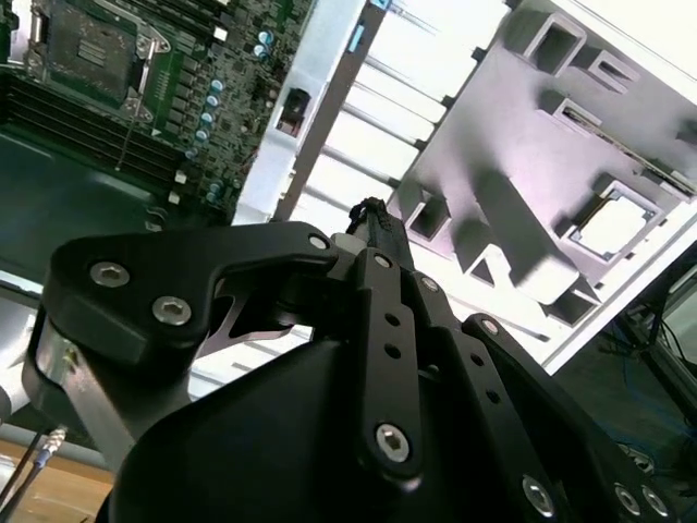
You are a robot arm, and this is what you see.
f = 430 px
Prompt: how far away is the point at (142, 278) from the camera in this shot
Give it in m.
Response: about 0.078 m

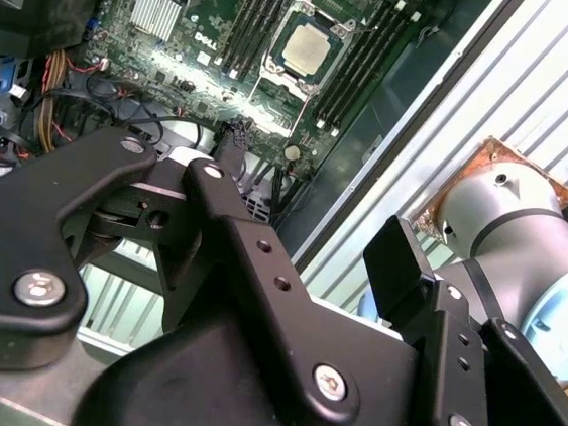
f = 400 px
Prompt: how far away is the point at (546, 240) from the camera in this shot
Give it in m.
Response: about 0.403 m

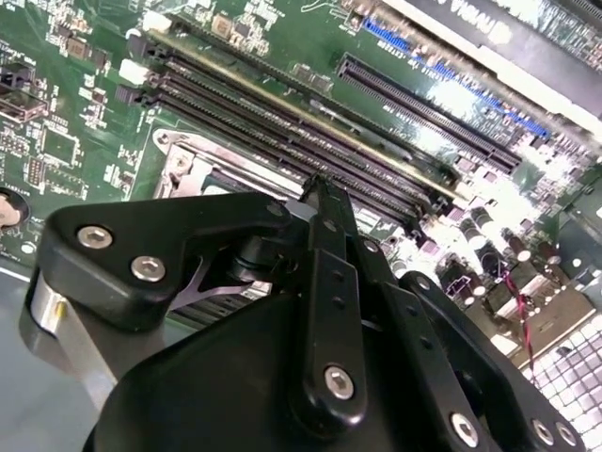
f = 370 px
Prompt: how far away is the point at (53, 138) from the camera in this shot
Give it in m.
Response: about 0.181 m

